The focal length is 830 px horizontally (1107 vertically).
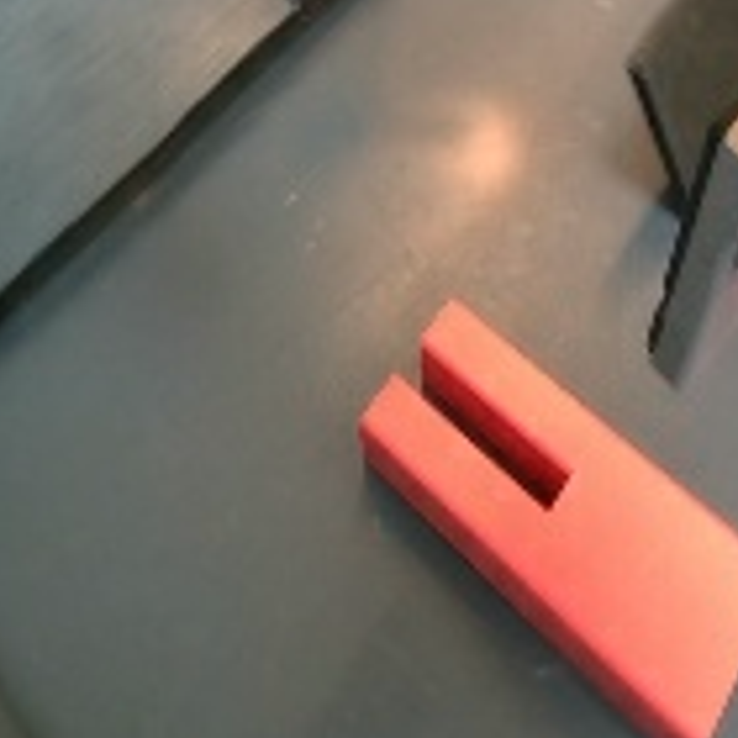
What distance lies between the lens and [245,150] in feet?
0.93

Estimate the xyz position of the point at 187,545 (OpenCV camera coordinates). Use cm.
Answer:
(-4.7, 3.4, 22.4)

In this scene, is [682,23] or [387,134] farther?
[387,134]

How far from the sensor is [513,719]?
0.646 feet

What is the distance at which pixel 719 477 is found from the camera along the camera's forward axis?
0.22m

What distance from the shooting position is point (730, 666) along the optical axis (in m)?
0.18

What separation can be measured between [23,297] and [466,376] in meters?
0.14

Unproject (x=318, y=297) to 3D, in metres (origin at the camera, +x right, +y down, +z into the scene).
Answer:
(-0.015, -0.017, 0.255)

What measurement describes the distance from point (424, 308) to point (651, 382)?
0.07 metres

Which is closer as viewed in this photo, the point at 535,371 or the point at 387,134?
the point at 535,371

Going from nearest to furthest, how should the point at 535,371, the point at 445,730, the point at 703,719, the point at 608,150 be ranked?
the point at 703,719
the point at 445,730
the point at 535,371
the point at 608,150

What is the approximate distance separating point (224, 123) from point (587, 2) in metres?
0.14

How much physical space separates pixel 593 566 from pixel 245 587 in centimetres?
8.8

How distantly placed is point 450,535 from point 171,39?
0.16 meters

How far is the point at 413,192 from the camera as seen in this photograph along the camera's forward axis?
0.886 feet

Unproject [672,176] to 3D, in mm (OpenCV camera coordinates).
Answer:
(95, -45, 248)

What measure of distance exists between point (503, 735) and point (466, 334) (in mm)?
78

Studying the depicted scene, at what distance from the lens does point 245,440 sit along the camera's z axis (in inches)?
9.29

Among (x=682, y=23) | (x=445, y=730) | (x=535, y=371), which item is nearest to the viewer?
(x=445, y=730)

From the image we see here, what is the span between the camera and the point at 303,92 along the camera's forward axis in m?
0.29

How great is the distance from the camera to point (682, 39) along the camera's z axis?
244mm

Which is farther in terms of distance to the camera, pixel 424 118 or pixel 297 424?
pixel 424 118

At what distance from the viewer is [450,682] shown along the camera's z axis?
0.662ft
